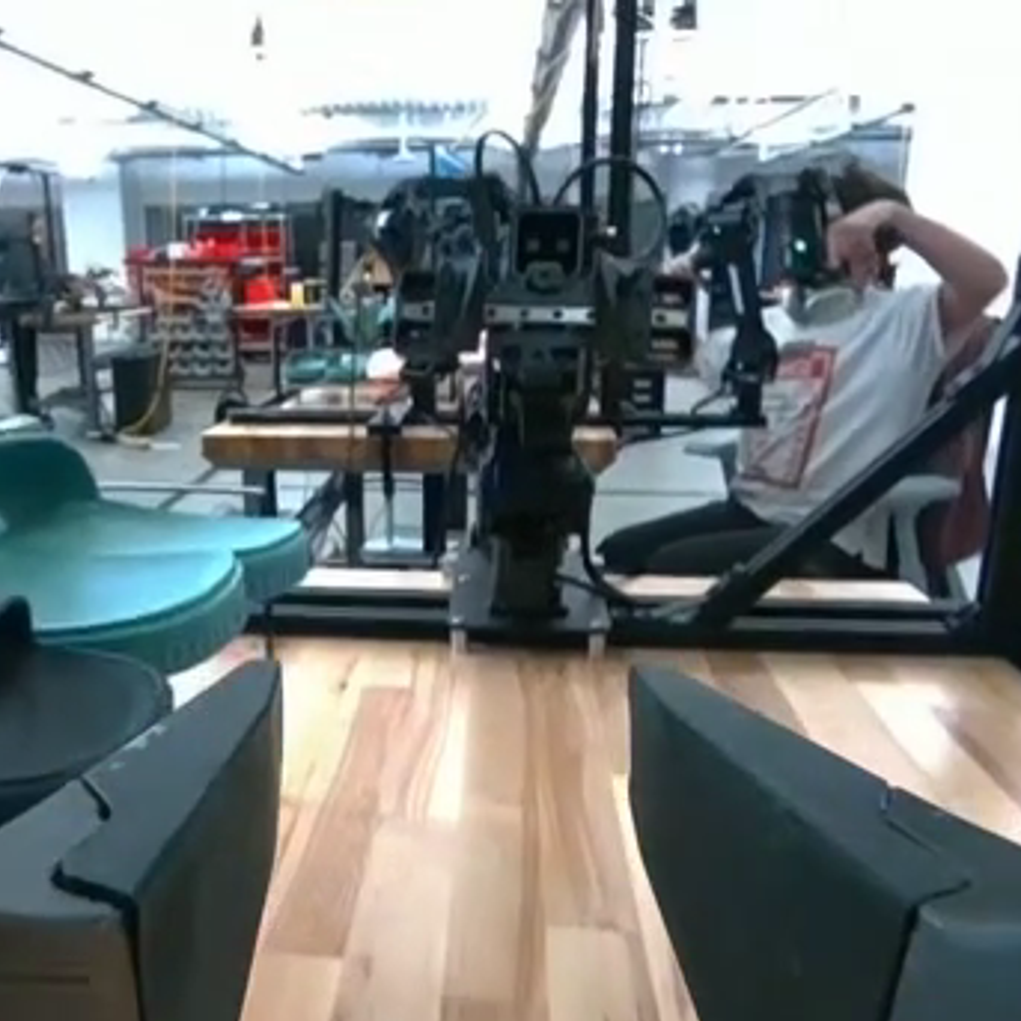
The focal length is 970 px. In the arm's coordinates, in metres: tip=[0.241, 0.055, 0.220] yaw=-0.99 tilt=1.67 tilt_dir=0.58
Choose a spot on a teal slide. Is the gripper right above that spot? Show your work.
Teal slide: at (141, 581)
Where the gripper would land: below the picture
Error right in the picture ≈ -0.107 m
Error up in the picture ≈ 0.260 m
Picture right, in the arm's axes = (cos(yaw), sin(yaw)) = (cos(-0.99), sin(-0.99)) = (0.549, -0.836)
Picture up, in the arm's axes = (-sin(yaw), cos(yaw)) = (0.836, 0.549)
Move = error right × picture right + error up × picture up = -0.107 × (0.549, -0.836) + 0.260 × (0.836, 0.549) = (0.159, 0.232) m
Target = tip + move = (0.241, 0.055) + (0.159, 0.232) = (0.400, 0.287) m
Distance to move = √(0.159² + 0.232²) = 0.281 m
Lined up (within 0.02 m)? 0.281 ≥ 0.02, so no
